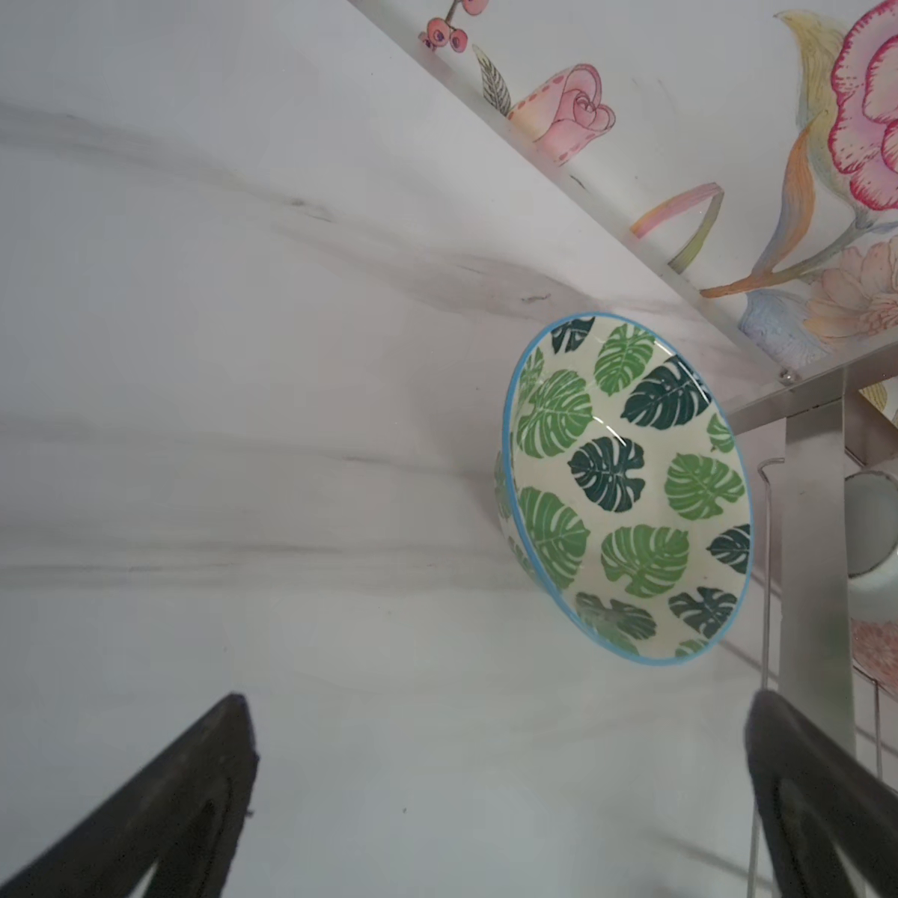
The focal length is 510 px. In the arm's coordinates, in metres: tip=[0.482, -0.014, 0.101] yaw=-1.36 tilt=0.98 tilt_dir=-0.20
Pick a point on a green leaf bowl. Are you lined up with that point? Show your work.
Green leaf bowl: at (630, 498)
Where the gripper would land if it went straight down: (366, 699)
Offset right in the picture ≈ 0.113 m
Offset up in the picture ≈ 0.077 m
Picture right, in the arm's axes = (cos(yaw), sin(yaw)) = (cos(-1.36), sin(-1.36)) = (0.209, -0.978)
Picture up, in the arm's axes = (-sin(yaw), cos(yaw)) = (0.978, 0.209)
Move = offset right × picture right + offset up × picture up = 0.113 × (0.209, -0.978) + 0.077 × (0.978, 0.209) = (0.099, -0.094) m
Target = tip + move = (0.482, -0.014) + (0.099, -0.094) = (0.581, -0.108) m
Length of the move = √(0.099² + (-0.094)²) = 0.137 m
Lined up (within 0.02 m)? 0.137 ≥ 0.02, so no
